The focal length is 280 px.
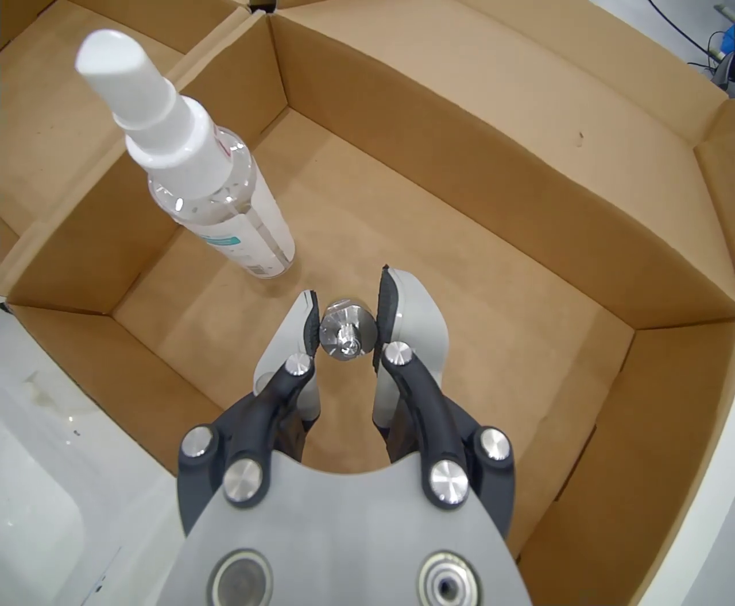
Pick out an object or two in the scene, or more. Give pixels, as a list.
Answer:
- clear bottle (218,189)

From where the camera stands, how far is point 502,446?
0.219 feet

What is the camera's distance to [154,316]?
18.1cm

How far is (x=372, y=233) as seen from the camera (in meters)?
0.193

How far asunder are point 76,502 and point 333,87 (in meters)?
0.321

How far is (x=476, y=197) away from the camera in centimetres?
17.7

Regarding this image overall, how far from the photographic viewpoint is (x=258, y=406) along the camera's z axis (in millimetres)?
74

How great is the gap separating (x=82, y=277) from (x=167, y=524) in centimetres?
16.0

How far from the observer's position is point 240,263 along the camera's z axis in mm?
151

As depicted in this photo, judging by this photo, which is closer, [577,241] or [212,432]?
[212,432]

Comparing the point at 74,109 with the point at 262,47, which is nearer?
the point at 262,47

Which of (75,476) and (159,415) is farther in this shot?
(75,476)

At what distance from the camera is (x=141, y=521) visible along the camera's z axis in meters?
0.162

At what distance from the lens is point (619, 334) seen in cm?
17.9

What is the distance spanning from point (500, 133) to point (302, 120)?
0.146 meters

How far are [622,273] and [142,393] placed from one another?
275 mm

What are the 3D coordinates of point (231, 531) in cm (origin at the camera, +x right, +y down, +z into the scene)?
(-2.3, 4.6, 4.9)

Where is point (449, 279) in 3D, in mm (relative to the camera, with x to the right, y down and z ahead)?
(64, -7, 187)
